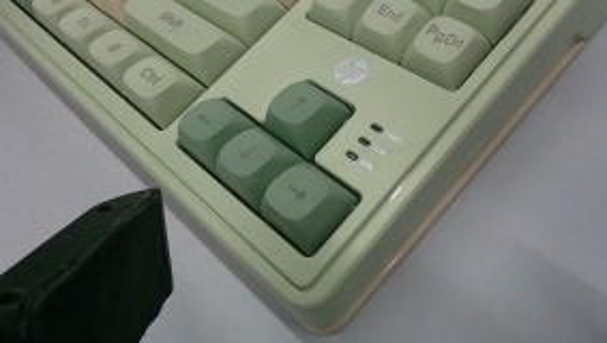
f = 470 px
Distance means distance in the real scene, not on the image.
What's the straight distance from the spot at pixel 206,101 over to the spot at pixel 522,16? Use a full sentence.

The spot at pixel 522,16 lies at a distance from the spot at pixel 206,101 of about 9.2 cm.

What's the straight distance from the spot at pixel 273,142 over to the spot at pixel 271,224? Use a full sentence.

The spot at pixel 271,224 lies at a distance from the spot at pixel 273,142 of about 2.1 cm.

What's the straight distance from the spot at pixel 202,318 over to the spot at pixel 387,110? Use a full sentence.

The spot at pixel 387,110 lies at a distance from the spot at pixel 202,318 of about 7.7 cm.

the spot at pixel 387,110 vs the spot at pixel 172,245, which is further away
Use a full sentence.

Between the spot at pixel 172,245 and the spot at pixel 387,110, the one that lies farther from the camera is the spot at pixel 172,245.

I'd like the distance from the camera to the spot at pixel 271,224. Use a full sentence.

Along the camera's viewing axis, the spot at pixel 271,224 is 11.7 cm out.

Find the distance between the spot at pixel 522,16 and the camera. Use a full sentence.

The depth at the spot at pixel 522,16 is 12.4 cm.

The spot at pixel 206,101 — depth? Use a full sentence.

The spot at pixel 206,101 is at a depth of 13.7 cm.

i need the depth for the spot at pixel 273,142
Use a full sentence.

Looking through the camera, the spot at pixel 273,142 is about 12.3 cm away.

